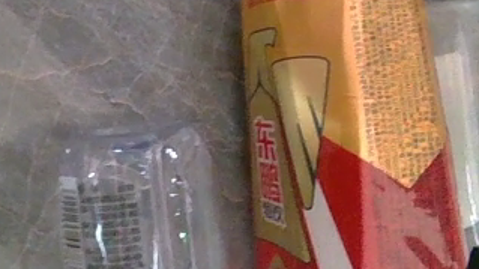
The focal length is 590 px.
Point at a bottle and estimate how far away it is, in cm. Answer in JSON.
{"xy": [361, 260], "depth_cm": 18.6}
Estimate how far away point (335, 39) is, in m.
0.190
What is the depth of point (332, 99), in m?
0.190
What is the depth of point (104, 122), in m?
0.215
